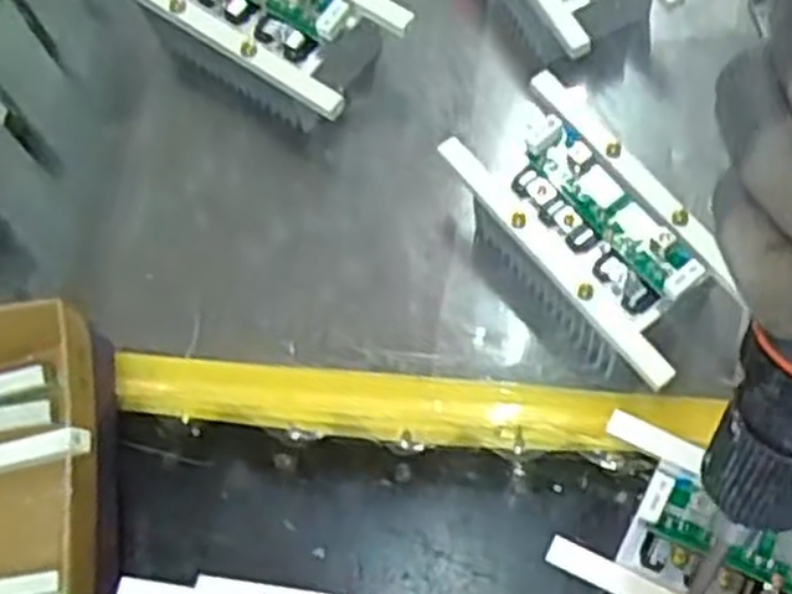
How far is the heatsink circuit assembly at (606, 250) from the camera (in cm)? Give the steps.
Edges: (448, 138), (667, 387)
Real size ≈ 18.3 cm
Apparent size = √((667 − 448)² + (387 − 138)²) = 332 px
Focal length ≈ 970 px
Distance from the camera = focal length × real size ÷ apparent size = 970 × 18.3 ÷ 332 = 53.5 cm
